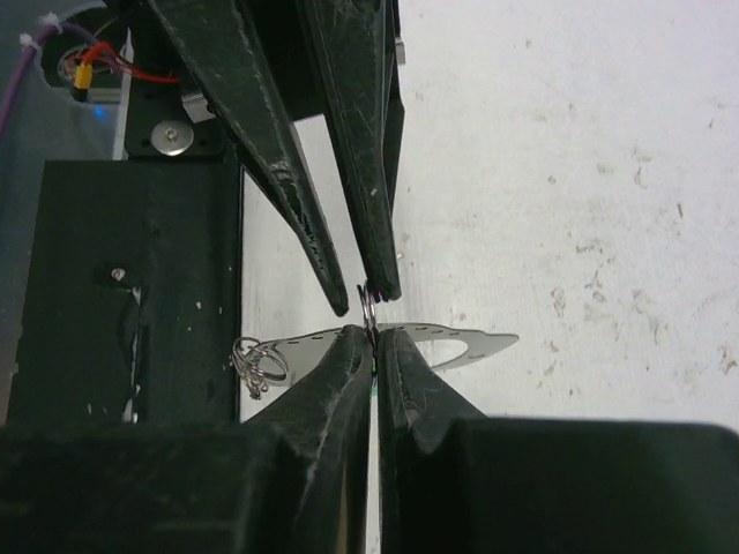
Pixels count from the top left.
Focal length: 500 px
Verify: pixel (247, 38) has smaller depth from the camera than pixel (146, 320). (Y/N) Y.
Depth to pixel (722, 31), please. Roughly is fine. 467 millimeters, roughly.
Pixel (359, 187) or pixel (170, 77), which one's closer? That would be pixel (359, 187).
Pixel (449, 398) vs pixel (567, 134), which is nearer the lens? It's pixel (449, 398).
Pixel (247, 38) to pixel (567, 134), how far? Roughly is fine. Best guess: 356 millimeters.
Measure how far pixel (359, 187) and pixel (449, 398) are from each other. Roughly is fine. Around 64 millimeters.
